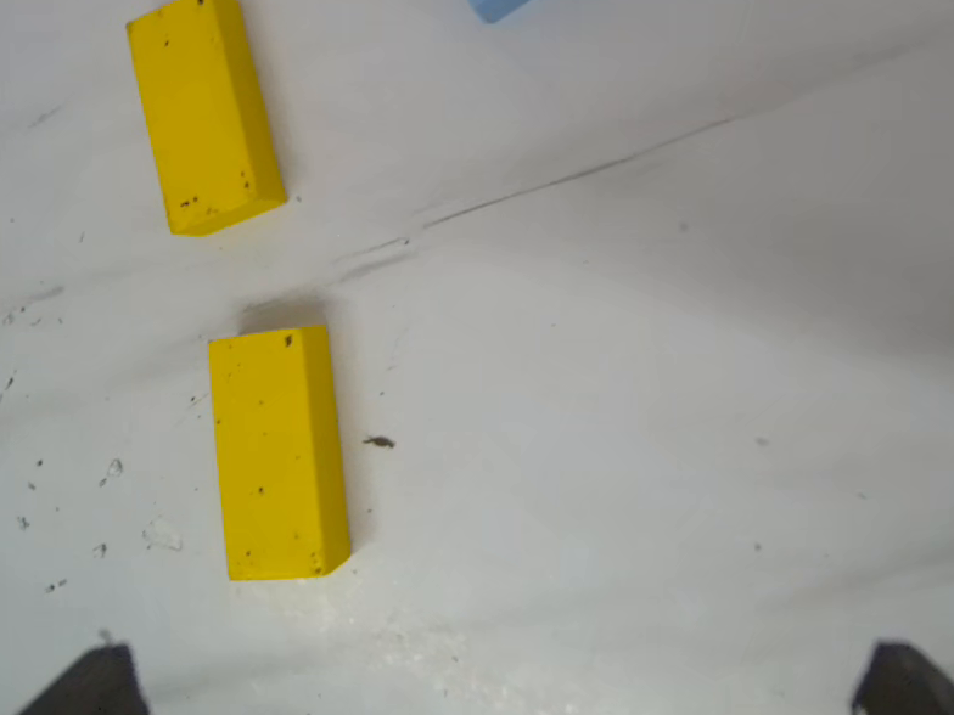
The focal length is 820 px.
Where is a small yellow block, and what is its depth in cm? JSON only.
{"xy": [273, 431], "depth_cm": 21.6}
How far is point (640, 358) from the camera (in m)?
0.205
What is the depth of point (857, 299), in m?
0.192
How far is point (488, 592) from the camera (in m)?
0.213
